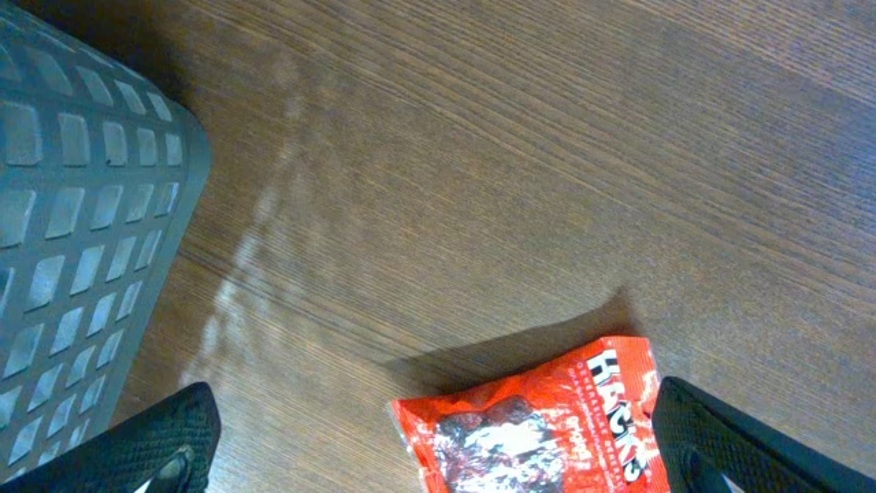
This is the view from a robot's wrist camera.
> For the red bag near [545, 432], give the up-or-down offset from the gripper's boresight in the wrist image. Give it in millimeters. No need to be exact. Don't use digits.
Down by one hundred fifty-one millimetres
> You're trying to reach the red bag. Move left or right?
Right
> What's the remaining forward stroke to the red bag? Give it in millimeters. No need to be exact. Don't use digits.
One hundred twenty-six millimetres
